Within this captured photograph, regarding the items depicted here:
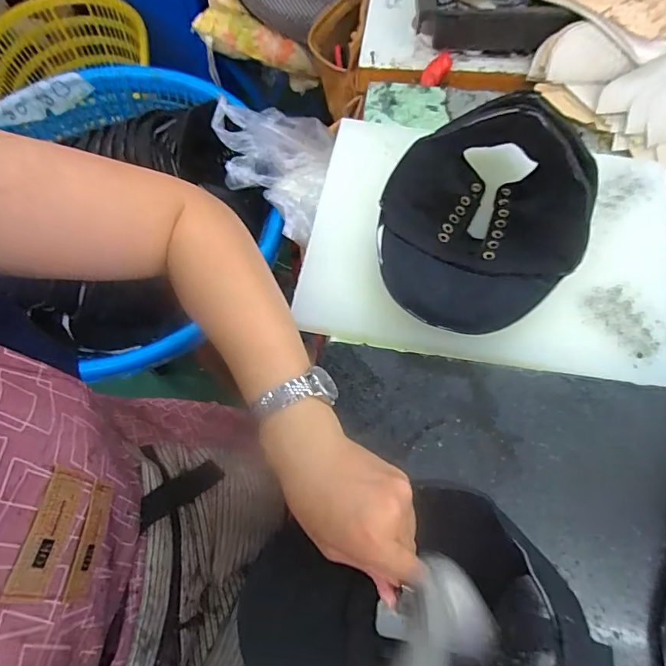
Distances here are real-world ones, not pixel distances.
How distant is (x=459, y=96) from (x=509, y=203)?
0.212m

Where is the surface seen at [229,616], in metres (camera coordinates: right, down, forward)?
(-0.097, 0.267, 0.420)

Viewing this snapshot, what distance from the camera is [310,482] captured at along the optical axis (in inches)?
10.54

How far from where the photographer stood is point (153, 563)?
13.65 inches

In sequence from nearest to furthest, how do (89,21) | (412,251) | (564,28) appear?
1. (412,251)
2. (564,28)
3. (89,21)

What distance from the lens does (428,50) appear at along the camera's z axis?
0.597m

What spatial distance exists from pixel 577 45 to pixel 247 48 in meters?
0.750

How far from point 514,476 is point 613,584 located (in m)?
0.094

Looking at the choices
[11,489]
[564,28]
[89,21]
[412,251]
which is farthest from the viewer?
[89,21]

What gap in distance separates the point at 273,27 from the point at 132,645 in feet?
3.706

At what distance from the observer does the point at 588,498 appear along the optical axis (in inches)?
12.90

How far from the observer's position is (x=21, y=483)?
8.23 inches

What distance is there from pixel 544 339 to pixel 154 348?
18.66 inches

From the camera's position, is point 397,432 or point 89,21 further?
point 89,21

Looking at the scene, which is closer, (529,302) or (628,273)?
(529,302)

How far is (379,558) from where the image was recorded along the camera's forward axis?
239mm

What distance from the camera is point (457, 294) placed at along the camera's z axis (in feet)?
1.260

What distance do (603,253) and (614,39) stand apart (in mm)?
271

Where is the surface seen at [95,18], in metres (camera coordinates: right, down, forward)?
(-0.805, -1.069, 1.580)

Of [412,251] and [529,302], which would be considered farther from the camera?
[412,251]

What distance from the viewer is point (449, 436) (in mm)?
351

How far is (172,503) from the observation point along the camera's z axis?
37.7 cm

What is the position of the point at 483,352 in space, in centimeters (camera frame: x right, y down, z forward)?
(13.0, 1.7, 38.3)
